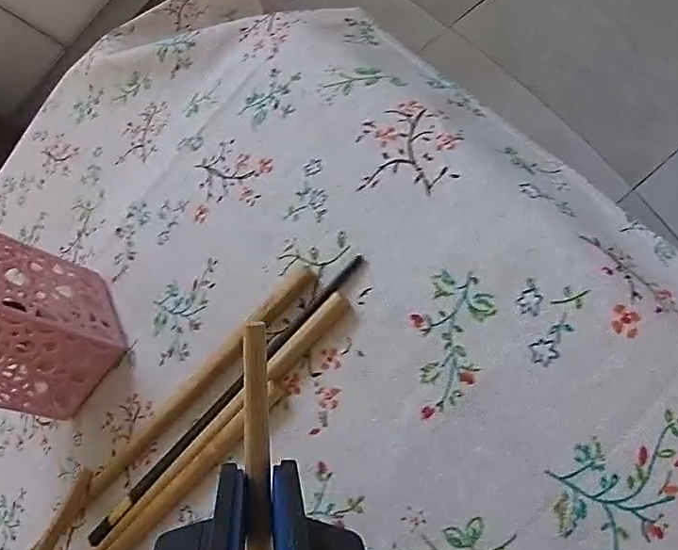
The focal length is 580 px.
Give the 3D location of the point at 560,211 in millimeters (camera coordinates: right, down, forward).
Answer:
(83, -25, 206)

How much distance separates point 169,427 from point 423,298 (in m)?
0.138

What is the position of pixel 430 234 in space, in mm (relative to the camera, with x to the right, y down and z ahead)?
(36, -16, 225)

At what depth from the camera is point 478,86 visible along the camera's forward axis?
0.572 metres

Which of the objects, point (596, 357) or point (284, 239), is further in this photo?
point (284, 239)

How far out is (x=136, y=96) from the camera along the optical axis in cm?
40.6

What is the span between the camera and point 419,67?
0.303m

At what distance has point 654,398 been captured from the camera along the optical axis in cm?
15.8

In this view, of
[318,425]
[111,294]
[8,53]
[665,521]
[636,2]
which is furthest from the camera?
[8,53]

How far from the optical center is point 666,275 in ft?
0.654

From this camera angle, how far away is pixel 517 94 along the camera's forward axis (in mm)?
543

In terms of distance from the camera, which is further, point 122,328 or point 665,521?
point 122,328

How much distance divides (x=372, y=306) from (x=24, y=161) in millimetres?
393

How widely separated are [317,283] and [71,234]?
0.765 feet

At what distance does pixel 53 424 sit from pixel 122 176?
0.175 metres

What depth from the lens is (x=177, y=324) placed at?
287 millimetres

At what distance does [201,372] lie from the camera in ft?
0.844

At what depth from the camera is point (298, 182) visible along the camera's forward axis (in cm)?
27.6

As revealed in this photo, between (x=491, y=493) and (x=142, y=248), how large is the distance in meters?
0.242

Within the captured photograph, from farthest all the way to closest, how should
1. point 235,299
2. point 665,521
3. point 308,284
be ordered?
point 235,299, point 308,284, point 665,521

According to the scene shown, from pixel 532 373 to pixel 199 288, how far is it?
172 mm

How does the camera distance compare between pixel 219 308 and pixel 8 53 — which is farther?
pixel 8 53

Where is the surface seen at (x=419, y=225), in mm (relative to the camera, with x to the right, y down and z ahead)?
(32, -20, 229)
